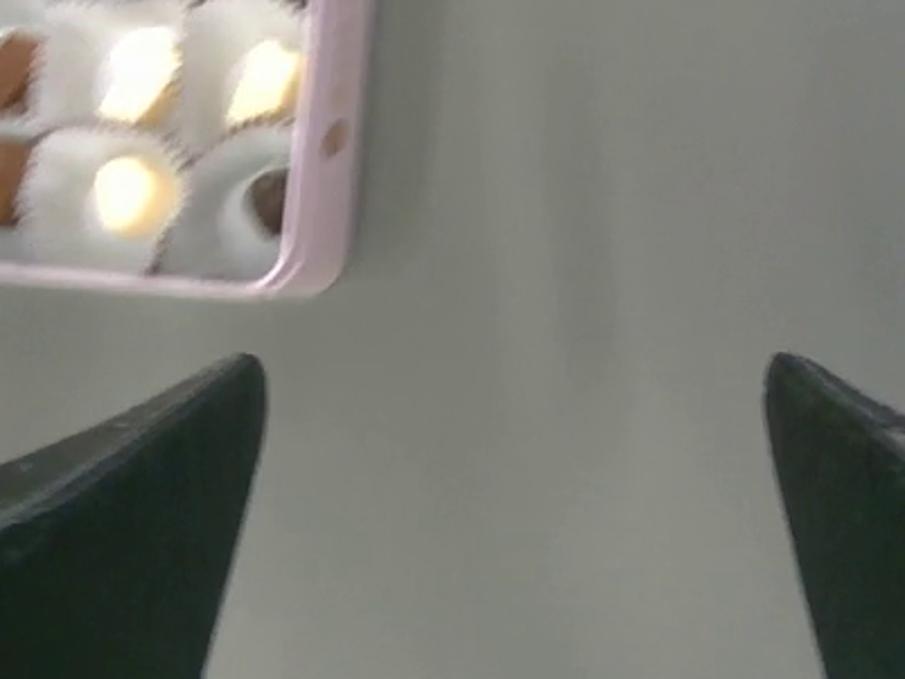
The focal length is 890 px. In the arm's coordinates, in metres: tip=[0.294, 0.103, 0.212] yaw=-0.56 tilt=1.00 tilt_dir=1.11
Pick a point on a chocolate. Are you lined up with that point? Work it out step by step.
Chocolate: pixel (1, 163)
Spot straight below the gripper: (596, 363)
Error right in the picture ≈ -0.239 m
Error up in the picture ≈ 0.079 m
Picture right, in the arm's axes = (cos(yaw), sin(yaw)) = (cos(-0.56), sin(-0.56)) = (0.847, -0.531)
Picture up, in the arm's axes = (-sin(yaw), cos(yaw)) = (0.531, 0.847)
Move = error right · picture right + error up · picture up = -0.239 · (0.847, -0.531) + 0.079 · (0.531, 0.847) = (-0.160, 0.194) m
Goal = tip + move = (0.294, 0.103) + (-0.160, 0.194) = (0.134, 0.297) m
Length of the move = √((-0.160)² + 0.194²) = 0.251 m
Lined up (within 0.02 m)? 0.251 ≥ 0.02, so no
